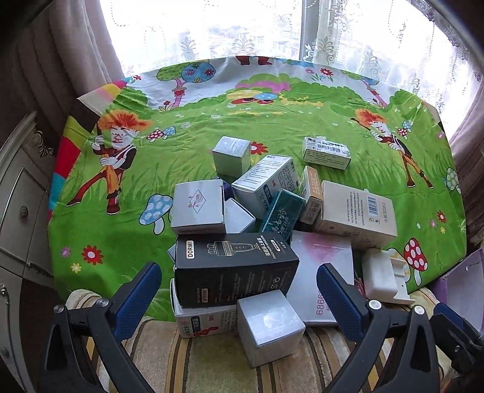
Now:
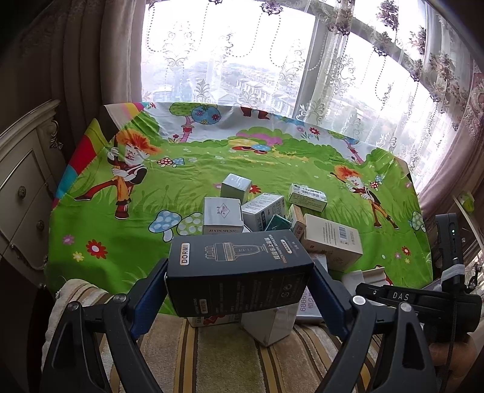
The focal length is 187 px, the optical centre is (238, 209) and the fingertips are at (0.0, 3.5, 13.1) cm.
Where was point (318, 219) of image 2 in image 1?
[340, 188]
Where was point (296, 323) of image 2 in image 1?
[309, 327]
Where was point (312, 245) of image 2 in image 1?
[332, 225]
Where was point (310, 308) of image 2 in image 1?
[327, 311]
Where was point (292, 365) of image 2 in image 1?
[296, 383]
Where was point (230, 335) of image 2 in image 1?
[226, 346]
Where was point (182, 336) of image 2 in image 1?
[173, 348]
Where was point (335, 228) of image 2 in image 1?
[363, 199]
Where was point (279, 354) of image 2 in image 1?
[281, 370]
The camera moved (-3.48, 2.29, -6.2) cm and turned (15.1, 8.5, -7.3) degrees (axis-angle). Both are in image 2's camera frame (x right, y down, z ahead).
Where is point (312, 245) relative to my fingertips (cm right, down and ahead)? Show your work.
Same point in image 1: (332, 225)
Lens distortion: small
With the camera's turn undone = (332, 225) rotated by (-15.1, -8.5, 7.3) degrees = (298, 285)
Parallax in y = 285 - 245 = 40 px
Pixels from centre = 285 - 209 = 76 px
Depth = (focal length * move down - pixels from centre * move ahead) / parallax = (187 * 2.29 - 76 * (-6.2)) / 40 = (428.23 - (-471.2)) / 40 = 899.43 / 40 = 22.5 cm
Right of the camera ≈ 9.6 cm
Down from the camera ≈ 4.6 cm
From the fingertips = (right, down, depth) - fingertips = (9.6, 4.6, 22.5) - (0.0, 3.5, 13.1) = (9.6, 1.1, 9.4) cm
Between the fingers? no
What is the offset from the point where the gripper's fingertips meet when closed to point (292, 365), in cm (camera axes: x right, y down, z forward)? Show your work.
Same point in image 1: (296, 383)
Lens distortion: too large to triangulate
Estimated depth ≈ 11.1 cm
Right of the camera ≈ 4.6 cm
Down from the camera ≈ 13.2 cm
From the fingertips = (right, down, depth) - fingertips = (4.6, 13.2, 11.1) - (0.0, 3.5, 13.1) = (4.6, 9.7, -2.0) cm
Between the fingers? no
